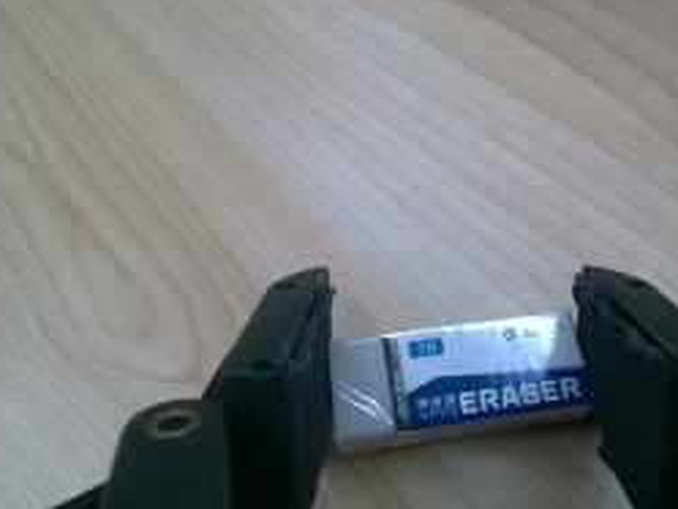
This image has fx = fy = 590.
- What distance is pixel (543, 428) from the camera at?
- Measured from the camera, pixel (543, 428) is 0.101 m away.
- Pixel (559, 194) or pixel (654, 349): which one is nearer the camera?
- Between pixel (559, 194) and pixel (654, 349), the one that comes first in depth is pixel (654, 349).
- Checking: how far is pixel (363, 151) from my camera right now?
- The depth of pixel (363, 151) is 0.138 m.
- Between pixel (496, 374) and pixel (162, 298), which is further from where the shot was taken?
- Between pixel (162, 298) and pixel (496, 374), the more distant from the lens is pixel (162, 298).
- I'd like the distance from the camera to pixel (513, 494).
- The distance between the lens and pixel (513, 494) is 0.096 m.
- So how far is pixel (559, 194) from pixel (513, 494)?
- Between pixel (559, 194) and pixel (513, 494), the distance is 0.065 m.
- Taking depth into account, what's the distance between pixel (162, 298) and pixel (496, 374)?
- The segment joining pixel (162, 298) and pixel (496, 374) has a length of 0.071 m.
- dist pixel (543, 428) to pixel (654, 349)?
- Measured in 3D, the distance from pixel (543, 428) to pixel (654, 349) is 0.042 m.
